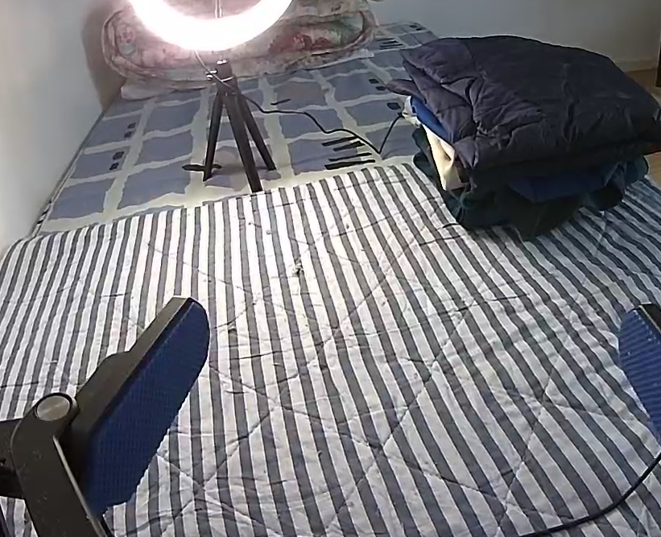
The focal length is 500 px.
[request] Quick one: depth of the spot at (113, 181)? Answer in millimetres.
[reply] about 850 millimetres
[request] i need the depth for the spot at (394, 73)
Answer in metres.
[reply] about 1.153 metres
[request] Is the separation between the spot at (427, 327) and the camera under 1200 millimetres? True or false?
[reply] true
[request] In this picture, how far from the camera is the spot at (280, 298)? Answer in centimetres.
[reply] about 56.5 centimetres
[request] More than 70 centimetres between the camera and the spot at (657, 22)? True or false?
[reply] true
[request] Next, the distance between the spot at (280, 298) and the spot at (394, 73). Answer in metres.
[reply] about 0.805 metres
